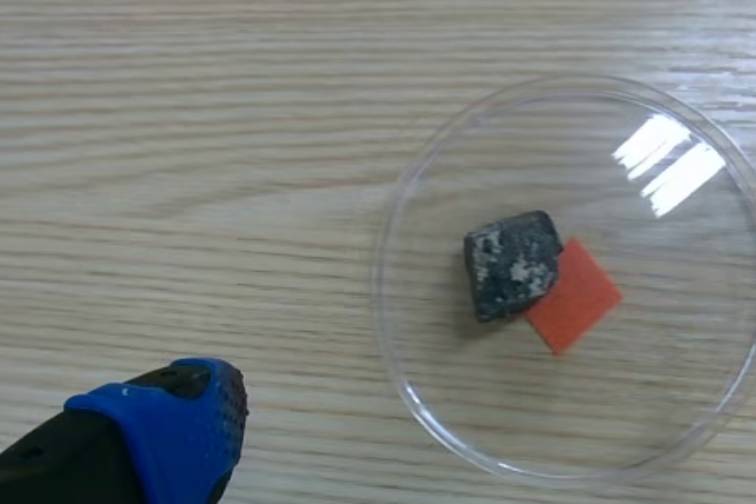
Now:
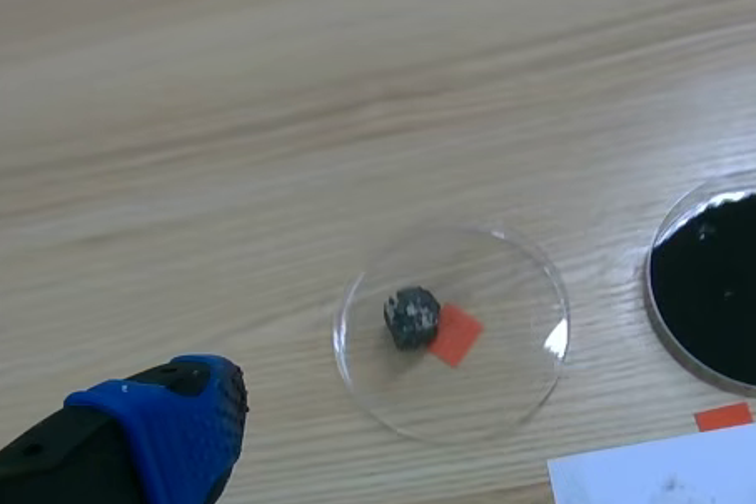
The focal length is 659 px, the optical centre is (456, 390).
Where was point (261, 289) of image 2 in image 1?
[260, 127]
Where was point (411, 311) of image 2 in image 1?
[519, 272]
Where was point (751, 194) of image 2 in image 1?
out of view
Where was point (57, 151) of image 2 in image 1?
out of view
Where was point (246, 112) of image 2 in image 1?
out of view
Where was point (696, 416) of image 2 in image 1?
out of view
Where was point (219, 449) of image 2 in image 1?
on the gripper
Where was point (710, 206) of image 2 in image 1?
out of view
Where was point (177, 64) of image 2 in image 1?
out of view
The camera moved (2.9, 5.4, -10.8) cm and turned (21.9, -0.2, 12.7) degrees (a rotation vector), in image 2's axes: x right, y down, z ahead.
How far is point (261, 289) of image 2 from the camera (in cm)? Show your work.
In image 1: (260, 127)
Lens distortion: small
Without the rotation = (260, 127) rotated by (-21.9, 0.2, -12.7) degrees = (251, 435)
Disparity in y = 435 − 289 = 146 px
Pixels from centre = 435 − 390 = 45 px
Depth = (focal length × move down − pixels from centre × move ahead) ÷ disparity = (659 × 5.4 − 45 × (-10.8)) ÷ 146 = (3558.6 − (-486)) ÷ 146 = 4044.6 ÷ 146 = 27.7 cm
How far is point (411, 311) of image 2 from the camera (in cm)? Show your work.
In image 1: (519, 272)
Lens distortion: small
Without the rotation = (519, 272) rotated by (-21.9, 0.2, -12.7) degrees = (522, 514)
Disparity in y = 514 − 311 = 203 px
Pixels from centre = 514 − 390 = 124 px
Depth = (focal length × move down − pixels from centre × move ahead) ÷ disparity = (659 × 5.4 − 124 × (-10.8)) ÷ 203 = (3558.6 − (-1339.2)) ÷ 203 = 4897.8 ÷ 203 = 24.1 cm
